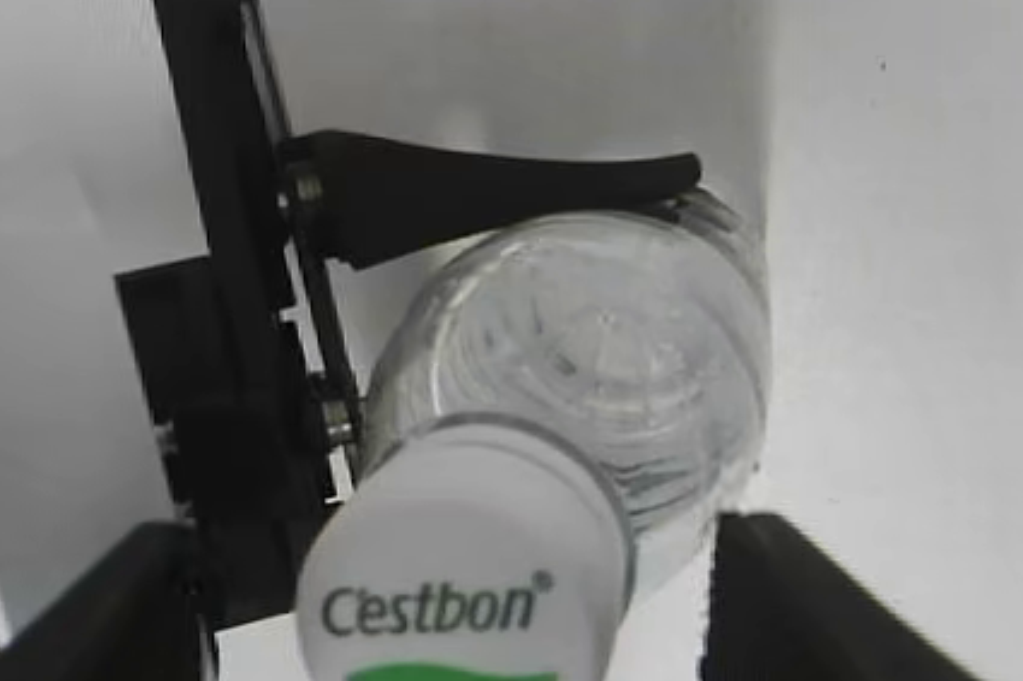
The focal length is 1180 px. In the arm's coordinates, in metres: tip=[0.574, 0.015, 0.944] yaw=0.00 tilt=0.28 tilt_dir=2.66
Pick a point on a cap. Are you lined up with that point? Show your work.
Cap: at (463, 634)
Where the gripper would land: (456, 605)
Offset right in the image ≈ 0.003 m
Offset up in the image ≈ 0.001 m
Image right, in the arm's axes = (cos(yaw), sin(yaw)) = (cos(0.00), sin(0.00)) = (1.000, 0.000)
Image up, in the arm's axes = (-sin(yaw), cos(yaw)) = (0.000, 1.000)
Move = offset right × image right + offset up × image up = 0.003 × (1.000, 0.000) + 0.001 × (0.000, 1.000) = (0.003, 0.001) m
New position = tip + move = (0.574, 0.015) + (0.003, 0.001) = (0.577, 0.016) m
Length of the move = √(0.003² + 0.001²) = 0.003 m
Lined up (within 0.02 m)? 0.003 < 0.02, so yes
